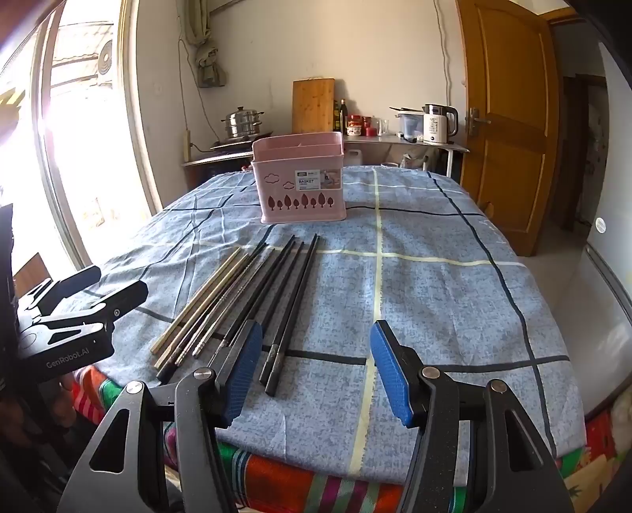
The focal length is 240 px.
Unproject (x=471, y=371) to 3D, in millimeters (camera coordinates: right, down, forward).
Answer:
(128, 87, 155)

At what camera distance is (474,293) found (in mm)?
229

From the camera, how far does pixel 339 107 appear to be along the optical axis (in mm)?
1437

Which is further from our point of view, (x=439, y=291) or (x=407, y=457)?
(x=439, y=291)

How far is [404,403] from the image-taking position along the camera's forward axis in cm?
6.7

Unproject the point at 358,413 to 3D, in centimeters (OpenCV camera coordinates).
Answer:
(3.1, 10.5, 14.7)

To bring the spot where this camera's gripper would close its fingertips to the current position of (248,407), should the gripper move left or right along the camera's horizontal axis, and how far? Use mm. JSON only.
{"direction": "left", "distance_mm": 51}

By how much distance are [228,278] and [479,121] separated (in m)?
1.550

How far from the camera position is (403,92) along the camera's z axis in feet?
4.242

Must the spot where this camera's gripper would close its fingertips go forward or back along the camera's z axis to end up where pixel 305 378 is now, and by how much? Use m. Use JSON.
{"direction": "forward", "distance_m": 0.046}

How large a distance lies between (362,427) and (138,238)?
53.0 centimetres

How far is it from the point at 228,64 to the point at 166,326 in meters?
2.085

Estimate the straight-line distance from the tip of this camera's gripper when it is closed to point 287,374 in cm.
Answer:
7.6

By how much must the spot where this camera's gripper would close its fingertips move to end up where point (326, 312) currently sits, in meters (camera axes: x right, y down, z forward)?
(0.010, 0.009, 0.102)

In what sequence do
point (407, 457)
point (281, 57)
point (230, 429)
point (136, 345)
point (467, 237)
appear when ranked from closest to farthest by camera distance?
point (407, 457) → point (230, 429) → point (136, 345) → point (467, 237) → point (281, 57)

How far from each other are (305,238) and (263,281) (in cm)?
10.6

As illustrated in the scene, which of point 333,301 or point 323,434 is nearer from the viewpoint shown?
point 323,434

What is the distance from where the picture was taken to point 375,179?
575 mm

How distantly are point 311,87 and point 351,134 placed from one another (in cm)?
46.9

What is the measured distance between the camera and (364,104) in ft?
4.651

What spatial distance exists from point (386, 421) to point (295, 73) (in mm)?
1958

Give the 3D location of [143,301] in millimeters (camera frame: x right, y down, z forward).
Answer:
(-130, 28, 151)

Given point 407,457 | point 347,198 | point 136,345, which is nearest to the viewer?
point 407,457

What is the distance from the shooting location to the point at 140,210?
138.4 centimetres

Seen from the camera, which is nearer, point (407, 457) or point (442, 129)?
point (407, 457)

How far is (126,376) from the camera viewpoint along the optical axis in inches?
6.50

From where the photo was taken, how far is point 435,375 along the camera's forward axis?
72mm
